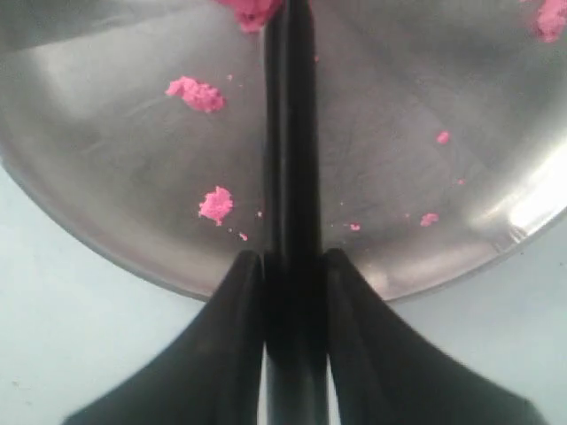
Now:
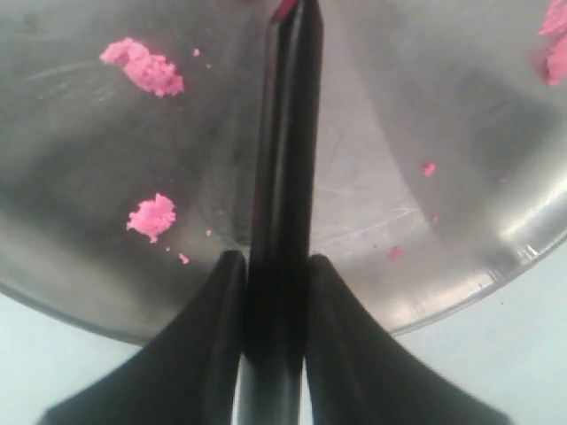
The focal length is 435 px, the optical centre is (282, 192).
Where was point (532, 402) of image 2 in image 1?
out of view
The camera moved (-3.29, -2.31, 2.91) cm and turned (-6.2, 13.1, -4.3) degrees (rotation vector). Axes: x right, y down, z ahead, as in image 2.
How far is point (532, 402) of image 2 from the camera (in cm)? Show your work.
Same point in image 1: out of view, so can't triangulate
Depth ≈ 21.0 cm
